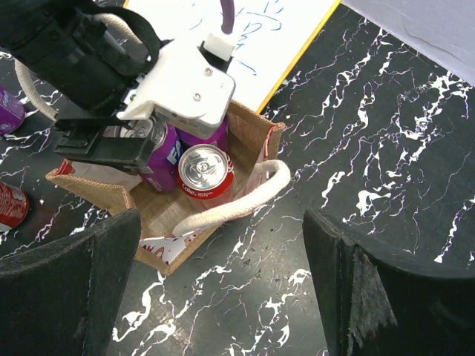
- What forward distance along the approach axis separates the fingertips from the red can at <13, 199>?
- approximately 0.145 metres
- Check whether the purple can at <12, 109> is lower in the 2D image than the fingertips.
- no
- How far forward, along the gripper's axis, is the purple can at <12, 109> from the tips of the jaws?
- approximately 0.274 metres
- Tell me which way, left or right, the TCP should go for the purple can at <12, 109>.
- left
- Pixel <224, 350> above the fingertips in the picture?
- no
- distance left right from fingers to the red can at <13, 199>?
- left: 0.285 metres
